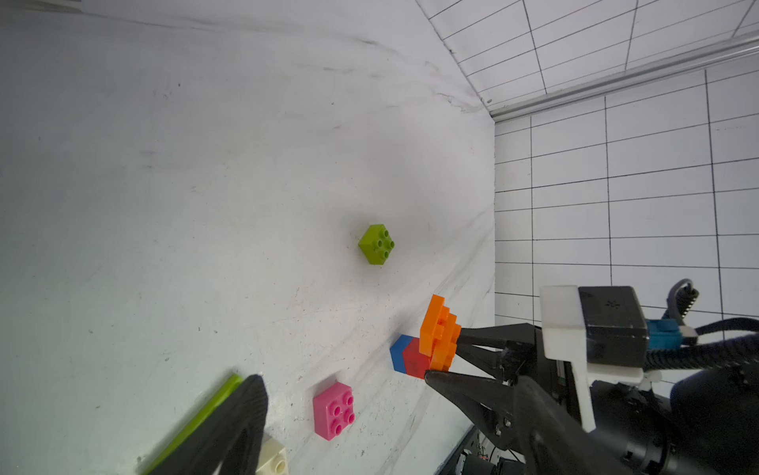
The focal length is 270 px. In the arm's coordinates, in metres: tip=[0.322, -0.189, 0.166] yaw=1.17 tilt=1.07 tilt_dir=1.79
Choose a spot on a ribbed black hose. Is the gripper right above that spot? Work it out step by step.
Ribbed black hose: pixel (702, 355)
Spot straight below the gripper: (208, 328)
Gap right in the image ≈ 0.115 m
Gap up in the image ≈ -0.002 m
Image right, in the arm's axes = (cos(yaw), sin(yaw)) = (cos(1.17), sin(1.17)) = (0.390, 0.921)
Image up, in the arm's axes = (-sin(yaw), cos(yaw)) = (-0.921, 0.390)
Move = gap right * image right + gap up * image up = 0.115 * (0.390, 0.921) + (-0.002) * (-0.921, 0.390) = (0.047, 0.105) m
New position = tip + move = (0.322, -0.189) + (0.047, 0.105) = (0.369, -0.084) m
Distance to move = sqrt(0.047^2 + 0.105^2) = 0.115 m
Lined up (within 0.02 m)? 0.115 >= 0.02, so no
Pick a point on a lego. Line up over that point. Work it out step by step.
Lego: pixel (333, 403)
Spot straight below the gripper: (208, 328)
Gap right in the image ≈ 0.094 m
Gap up in the image ≈ -0.079 m
Image right, in the arm's axes = (cos(yaw), sin(yaw)) = (cos(1.17), sin(1.17)) = (0.390, 0.921)
Image up, in the arm's axes = (-sin(yaw), cos(yaw)) = (-0.921, 0.390)
Move = gap right * image right + gap up * image up = 0.094 * (0.390, 0.921) + (-0.079) * (-0.921, 0.390) = (0.109, 0.056) m
New position = tip + move = (0.322, -0.189) + (0.109, 0.056) = (0.431, -0.133) m
Distance to move = sqrt(0.109^2 + 0.056^2) = 0.123 m
Already lined up (within 0.02 m)? 0.123 >= 0.02, so no
